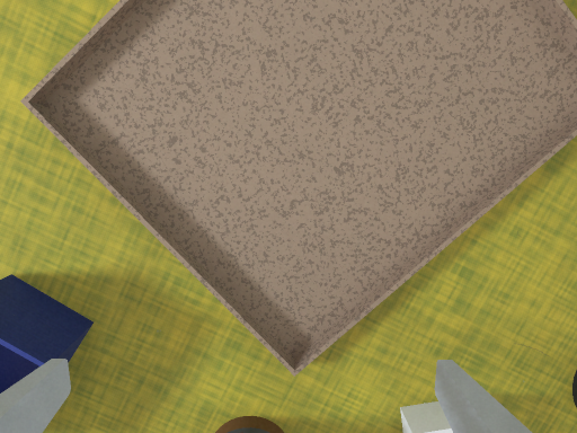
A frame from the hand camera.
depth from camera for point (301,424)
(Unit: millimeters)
Approximately 355 millimeters.
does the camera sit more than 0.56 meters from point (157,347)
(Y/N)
N.
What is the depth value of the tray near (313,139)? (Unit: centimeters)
Approximately 31.3 centimeters.
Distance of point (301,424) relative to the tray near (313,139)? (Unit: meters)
Approximately 0.233 meters.
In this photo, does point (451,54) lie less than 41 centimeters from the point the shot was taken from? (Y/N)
Y.
